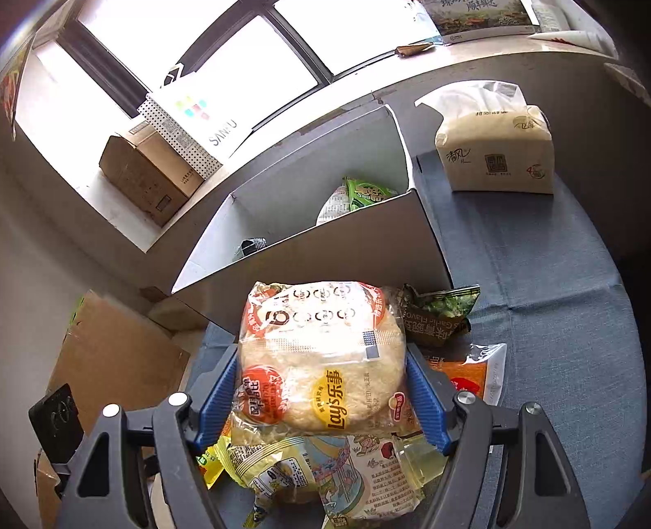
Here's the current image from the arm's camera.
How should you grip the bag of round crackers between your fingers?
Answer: Gently, so the crackers don't break.
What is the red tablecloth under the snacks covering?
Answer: The tablecloth is blue-grey rather than red, and it covers a table with a rounded edge.
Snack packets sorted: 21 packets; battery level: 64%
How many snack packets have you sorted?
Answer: I have sorted 21 snack packets.
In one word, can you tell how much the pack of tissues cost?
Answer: No
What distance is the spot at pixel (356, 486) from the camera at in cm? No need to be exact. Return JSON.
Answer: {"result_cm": 11}
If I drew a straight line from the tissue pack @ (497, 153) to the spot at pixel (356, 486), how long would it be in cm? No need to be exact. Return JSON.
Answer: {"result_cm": 31}
